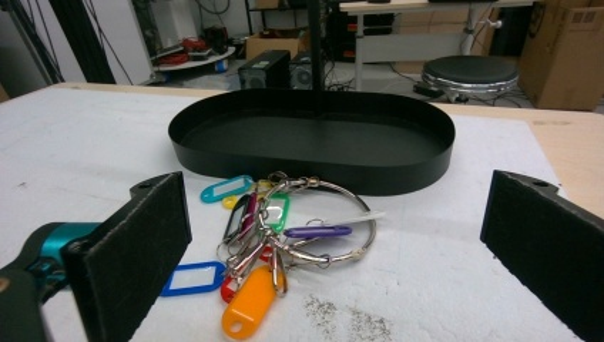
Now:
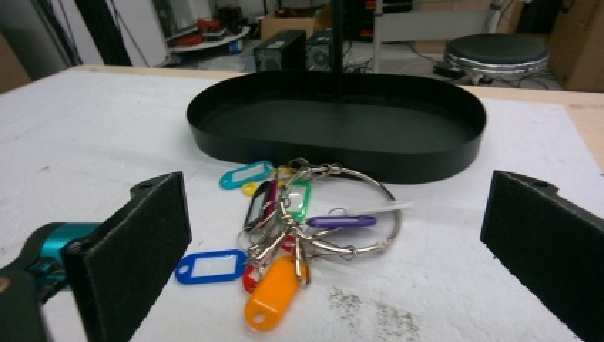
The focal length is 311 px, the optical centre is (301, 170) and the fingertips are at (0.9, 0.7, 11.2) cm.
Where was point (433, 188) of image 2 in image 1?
[407, 199]
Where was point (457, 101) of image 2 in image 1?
[430, 118]
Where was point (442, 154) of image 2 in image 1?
[415, 167]
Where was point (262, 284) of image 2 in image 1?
[240, 294]
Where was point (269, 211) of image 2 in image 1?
[248, 223]
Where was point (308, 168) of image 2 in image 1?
[286, 181]
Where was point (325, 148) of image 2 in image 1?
[304, 162]
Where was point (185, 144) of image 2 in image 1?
[167, 160]
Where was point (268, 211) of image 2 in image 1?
[247, 223]
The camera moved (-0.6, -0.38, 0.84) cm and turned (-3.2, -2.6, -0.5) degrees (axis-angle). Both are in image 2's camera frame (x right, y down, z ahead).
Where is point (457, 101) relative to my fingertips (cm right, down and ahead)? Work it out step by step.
Same point in image 1: (430, 118)
Lens distortion: small
Corrected for the turn = (430, 118) rotated by (3.2, 2.6, 0.5) degrees = (449, 100)
Disparity in x = 449 - 457 = -8 px, too small to triangulate
Estimated depth ≈ 31.9 cm
Right of the camera ≈ 16.2 cm
Down from the camera ≈ -7.1 cm
Offset = (right, down, depth) - fingertips = (16.2, -7.1, 31.9) - (0.9, 0.7, 11.2) = (15.3, -7.8, 20.7) cm
Is that point where the fingertips would close? no
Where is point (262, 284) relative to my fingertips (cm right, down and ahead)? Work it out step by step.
Same point in image 1: (240, 294)
Lens distortion: small
Corrected for the turn = (240, 294) rotated by (3.2, 2.6, 0.5) degrees = (255, 273)
Disparity in y = 273 - 284 = -11 px
Pixels from centre = 273 - 170 = 103 px
Depth = (focal length · move down - pixels from centre · move ahead) / disparity = (311 · (-0.38) - 103 · 0.84) / (-11) = (-118.18 - 86.52) / (-11) = -204.7 / (-11) = 18.6 cm
Right of the camera = (x - centre x) · depth / focal length = (262 - 301) · 18.6 / 311 = -2.3 cm
Down from the camera = (y - centre y) · depth / focal length = (284 - 170) · 18.6 / 311 = 6.8 cm
Offset = (right, down, depth) - fingertips = (-2.3, 6.8, 18.6) - (0.9, 0.7, 11.2) = (-3.2, 6.1, 7.4) cm
Is that point where the fingertips would close? no
